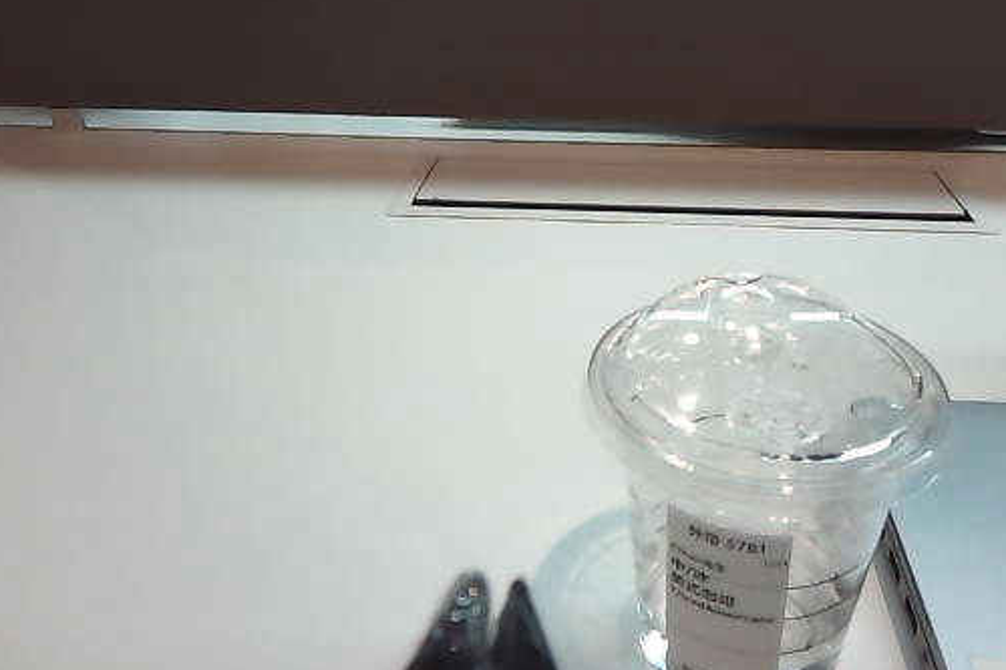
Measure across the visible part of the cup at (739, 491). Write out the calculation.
Physical size ~ 7.6 cm
Edges: (608, 428), (869, 553)
Size in pixels = sqrt((869 - 608)**2 + (553 - 428)**2) = 289 px
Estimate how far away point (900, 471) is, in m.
0.212
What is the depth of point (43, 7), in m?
0.697
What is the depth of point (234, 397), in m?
0.428
